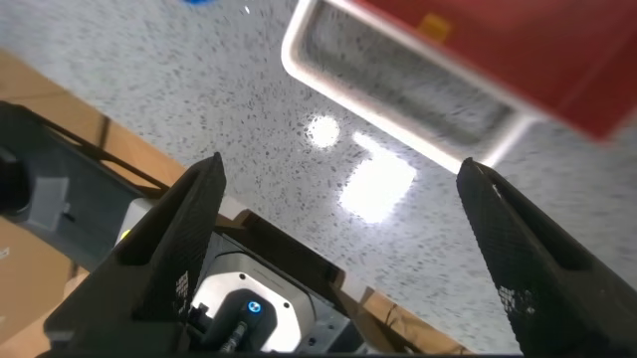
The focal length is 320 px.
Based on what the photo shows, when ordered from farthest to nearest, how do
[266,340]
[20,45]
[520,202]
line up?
[266,340], [20,45], [520,202]

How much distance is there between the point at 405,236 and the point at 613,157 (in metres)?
0.144

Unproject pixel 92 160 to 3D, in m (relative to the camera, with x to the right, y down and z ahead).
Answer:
(-0.259, -0.025, 0.370)

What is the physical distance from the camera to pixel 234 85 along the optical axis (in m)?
0.257

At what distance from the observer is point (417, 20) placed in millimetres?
205

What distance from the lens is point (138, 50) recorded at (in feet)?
0.880

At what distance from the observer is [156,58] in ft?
0.874

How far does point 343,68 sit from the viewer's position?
0.752 feet

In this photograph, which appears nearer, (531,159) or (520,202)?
(520,202)

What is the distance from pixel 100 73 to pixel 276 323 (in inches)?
12.40

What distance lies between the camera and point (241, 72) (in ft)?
0.824

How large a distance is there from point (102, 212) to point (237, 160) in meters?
0.215

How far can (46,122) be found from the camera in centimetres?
38.2

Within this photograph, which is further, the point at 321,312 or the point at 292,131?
the point at 321,312

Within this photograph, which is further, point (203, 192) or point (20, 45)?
point (20, 45)

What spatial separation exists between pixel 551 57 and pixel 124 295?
242 mm

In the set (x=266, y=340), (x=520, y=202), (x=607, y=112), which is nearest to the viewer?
(x=520, y=202)

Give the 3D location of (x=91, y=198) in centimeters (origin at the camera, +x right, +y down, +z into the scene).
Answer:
(-26.5, 1.9, 37.7)

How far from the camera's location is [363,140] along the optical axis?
0.801ft

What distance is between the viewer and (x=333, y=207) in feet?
0.891

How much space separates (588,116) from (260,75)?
20.9cm

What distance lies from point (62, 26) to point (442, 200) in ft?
1.161

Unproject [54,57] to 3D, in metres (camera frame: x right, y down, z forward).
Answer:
(-0.241, -0.116, 0.295)
